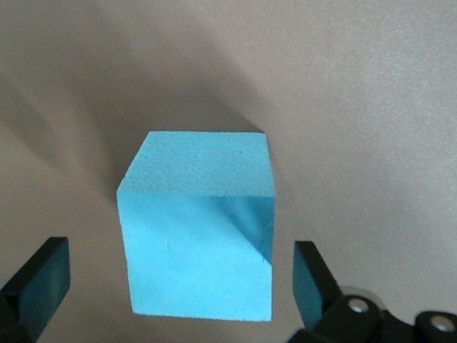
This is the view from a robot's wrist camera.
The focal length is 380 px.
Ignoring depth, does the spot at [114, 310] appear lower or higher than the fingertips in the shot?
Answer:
lower
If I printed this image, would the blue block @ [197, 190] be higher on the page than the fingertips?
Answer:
yes
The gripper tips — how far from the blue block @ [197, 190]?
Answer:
about 4.2 centimeters
